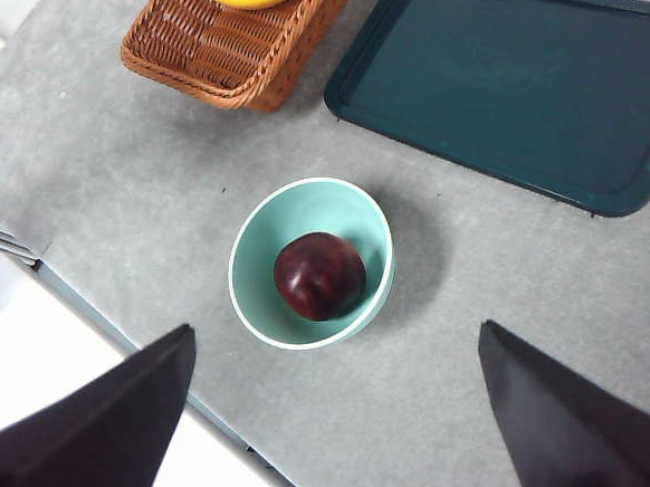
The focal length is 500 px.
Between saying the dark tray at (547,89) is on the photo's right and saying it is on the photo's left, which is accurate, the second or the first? the first
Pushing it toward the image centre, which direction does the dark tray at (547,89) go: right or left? left
